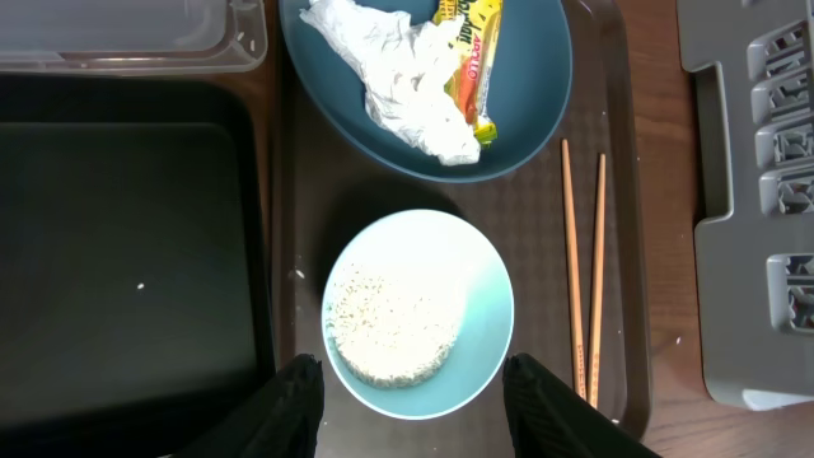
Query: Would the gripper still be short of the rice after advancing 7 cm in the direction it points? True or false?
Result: True
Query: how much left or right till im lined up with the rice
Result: 0.9 cm left
